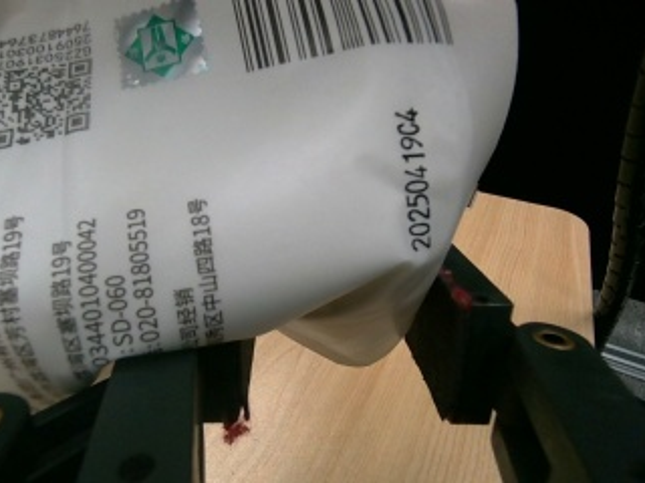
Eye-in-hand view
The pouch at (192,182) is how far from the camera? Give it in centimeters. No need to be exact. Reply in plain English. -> Looks like 6 centimeters.
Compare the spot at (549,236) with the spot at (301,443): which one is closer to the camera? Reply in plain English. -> I'd say the spot at (301,443).
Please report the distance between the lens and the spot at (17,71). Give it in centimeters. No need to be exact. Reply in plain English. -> Approximately 6 centimeters.
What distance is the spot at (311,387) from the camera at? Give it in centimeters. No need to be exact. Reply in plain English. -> It's roughly 20 centimeters from the lens.
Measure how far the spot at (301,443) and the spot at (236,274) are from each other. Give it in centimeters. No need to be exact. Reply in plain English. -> Estimated: 15 centimeters.
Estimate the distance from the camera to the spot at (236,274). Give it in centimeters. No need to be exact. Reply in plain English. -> Roughly 6 centimeters from the viewpoint.
